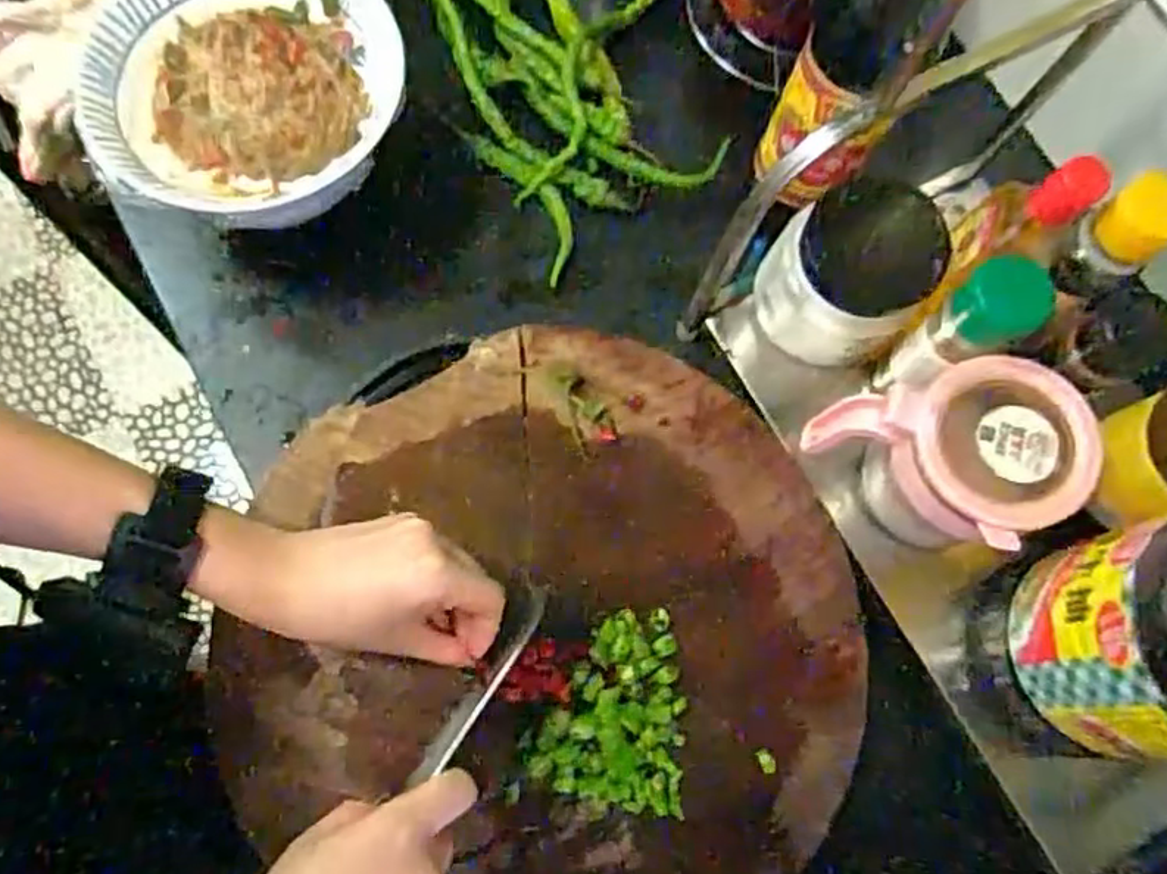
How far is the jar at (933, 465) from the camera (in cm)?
46.3
